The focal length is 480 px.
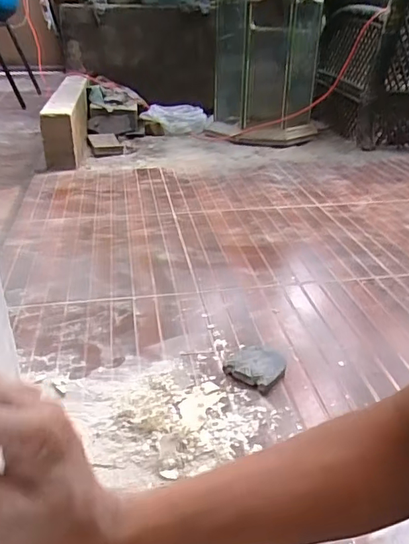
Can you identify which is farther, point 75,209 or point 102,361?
point 75,209

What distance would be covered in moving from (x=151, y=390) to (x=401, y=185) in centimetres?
124.6

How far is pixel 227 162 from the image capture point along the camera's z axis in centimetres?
180.7

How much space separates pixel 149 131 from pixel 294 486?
85.19 inches

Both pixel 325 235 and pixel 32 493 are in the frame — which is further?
pixel 325 235

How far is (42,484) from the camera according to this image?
24.6 cm

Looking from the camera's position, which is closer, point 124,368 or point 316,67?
point 124,368

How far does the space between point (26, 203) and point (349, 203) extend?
93.6cm

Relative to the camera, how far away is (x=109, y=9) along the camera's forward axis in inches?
101.79

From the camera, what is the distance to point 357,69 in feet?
6.711

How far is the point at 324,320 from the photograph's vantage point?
2.809 feet

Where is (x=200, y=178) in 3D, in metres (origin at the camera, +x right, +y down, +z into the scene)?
(-0.012, -0.314, 1.596)

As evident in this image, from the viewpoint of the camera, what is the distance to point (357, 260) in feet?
3.474

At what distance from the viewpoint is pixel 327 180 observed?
159.4cm

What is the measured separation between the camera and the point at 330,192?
147.6 cm

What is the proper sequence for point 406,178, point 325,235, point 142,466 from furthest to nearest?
point 406,178 > point 325,235 > point 142,466

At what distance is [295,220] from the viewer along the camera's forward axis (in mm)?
1265

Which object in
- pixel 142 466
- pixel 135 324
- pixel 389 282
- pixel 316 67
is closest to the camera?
pixel 142 466

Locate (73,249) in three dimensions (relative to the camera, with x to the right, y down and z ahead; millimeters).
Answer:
(-298, -52, 1099)

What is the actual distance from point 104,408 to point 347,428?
386mm

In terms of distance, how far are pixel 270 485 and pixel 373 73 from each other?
83.54 inches

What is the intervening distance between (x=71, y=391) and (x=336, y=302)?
50.9 centimetres

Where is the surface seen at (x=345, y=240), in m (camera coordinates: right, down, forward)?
(0.341, -0.077, 1.155)
